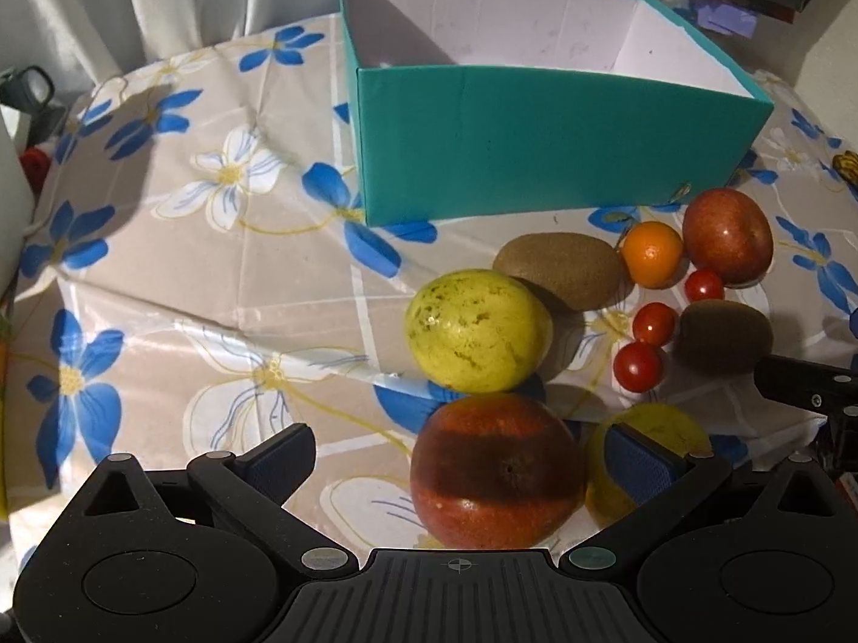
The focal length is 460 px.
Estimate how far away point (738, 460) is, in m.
0.216
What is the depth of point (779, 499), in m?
0.068
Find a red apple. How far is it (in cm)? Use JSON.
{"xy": [495, 471], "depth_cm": 15.2}
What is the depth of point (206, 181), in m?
0.284
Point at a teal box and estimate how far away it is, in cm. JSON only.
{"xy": [502, 88], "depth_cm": 20.4}
